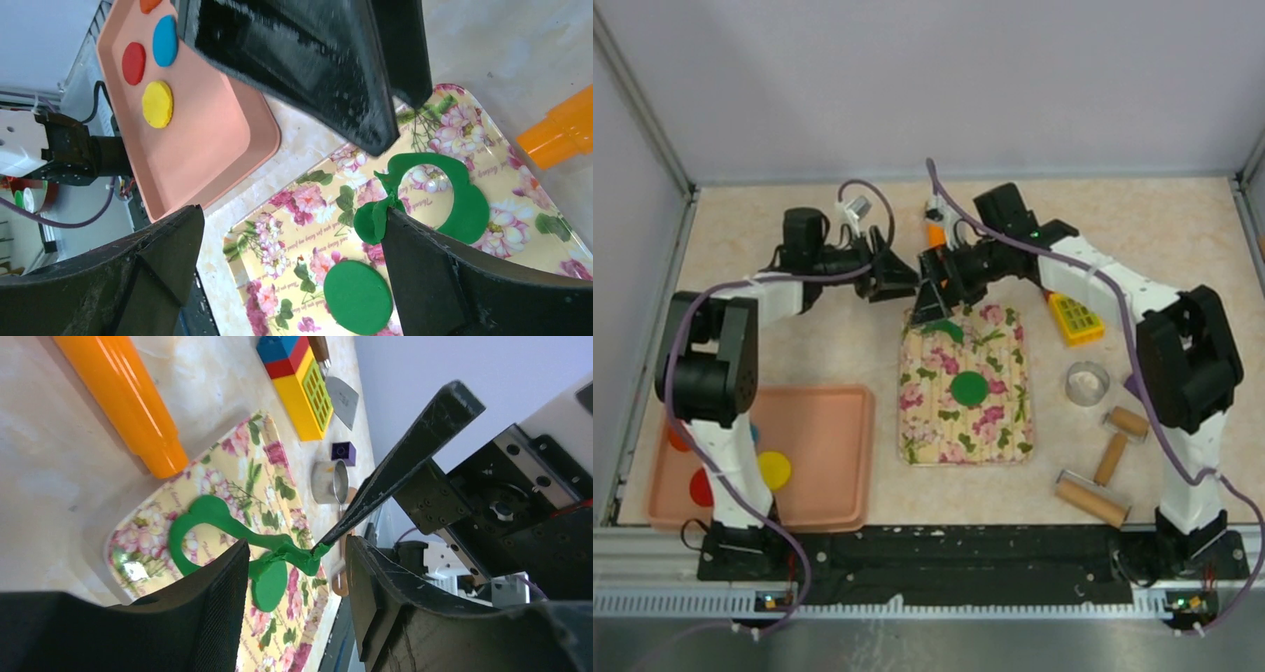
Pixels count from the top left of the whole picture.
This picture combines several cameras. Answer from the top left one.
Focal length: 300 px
### Does reaching the neat round green wrapper seen at (356, 294) mean moving the hand left or right?
Right.

### distance from camera to the neat round green wrapper seen at (356, 294)?
10.3 in.

